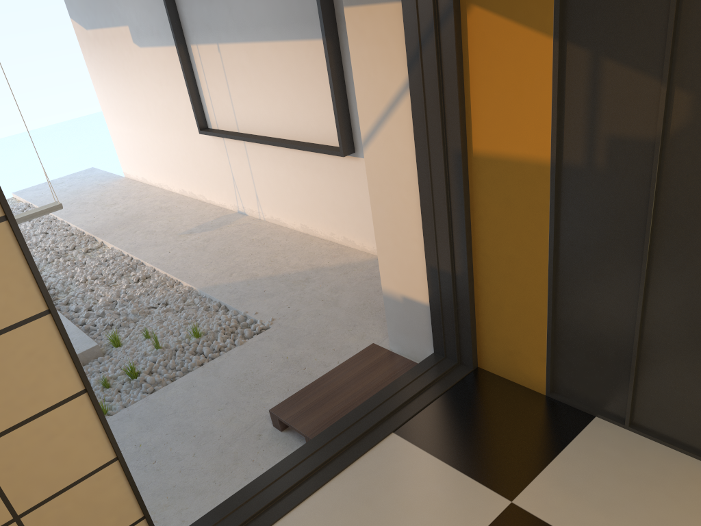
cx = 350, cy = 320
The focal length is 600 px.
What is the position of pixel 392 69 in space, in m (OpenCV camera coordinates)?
(0.17, -1.02, 2.45)

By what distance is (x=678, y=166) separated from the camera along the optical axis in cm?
182

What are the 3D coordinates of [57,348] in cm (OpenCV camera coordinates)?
(-78, 8, 162)

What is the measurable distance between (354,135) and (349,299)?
111 cm

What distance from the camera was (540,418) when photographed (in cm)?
251

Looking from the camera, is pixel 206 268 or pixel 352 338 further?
pixel 206 268

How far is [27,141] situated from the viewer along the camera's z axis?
14657 millimetres

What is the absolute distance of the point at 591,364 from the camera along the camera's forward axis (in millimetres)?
2397

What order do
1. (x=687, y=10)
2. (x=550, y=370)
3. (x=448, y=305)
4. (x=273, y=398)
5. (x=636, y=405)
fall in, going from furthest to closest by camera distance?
1. (x=273, y=398)
2. (x=448, y=305)
3. (x=550, y=370)
4. (x=636, y=405)
5. (x=687, y=10)

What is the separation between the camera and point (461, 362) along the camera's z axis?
2.90 m

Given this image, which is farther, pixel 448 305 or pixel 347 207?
pixel 347 207

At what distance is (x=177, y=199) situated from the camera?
636cm

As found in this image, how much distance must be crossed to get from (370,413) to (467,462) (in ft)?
1.66

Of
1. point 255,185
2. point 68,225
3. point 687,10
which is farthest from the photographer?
point 68,225

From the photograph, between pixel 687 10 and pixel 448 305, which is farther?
pixel 448 305

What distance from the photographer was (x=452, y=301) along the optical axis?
2733 mm

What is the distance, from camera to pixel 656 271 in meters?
2.02

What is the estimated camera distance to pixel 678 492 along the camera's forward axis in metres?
2.09

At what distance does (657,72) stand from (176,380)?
2709 millimetres

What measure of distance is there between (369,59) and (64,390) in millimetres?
1771

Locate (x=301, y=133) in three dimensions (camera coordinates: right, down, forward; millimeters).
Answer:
(-358, -1363, 4426)

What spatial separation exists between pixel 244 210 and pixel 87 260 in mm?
1440

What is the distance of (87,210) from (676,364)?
6.05m
